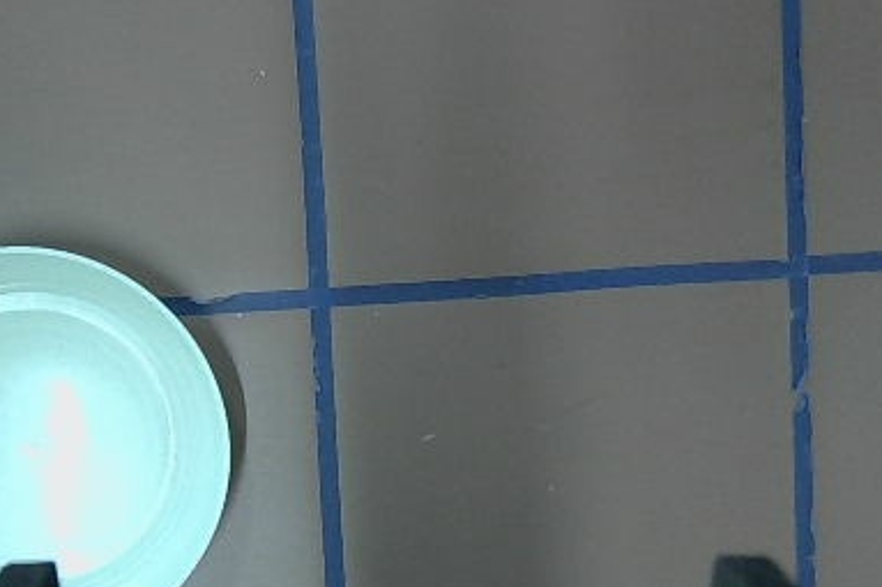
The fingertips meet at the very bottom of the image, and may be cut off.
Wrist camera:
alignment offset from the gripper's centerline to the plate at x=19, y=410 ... Left by 16.1 cm and down by 8.1 cm
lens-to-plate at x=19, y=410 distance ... 53.0 cm
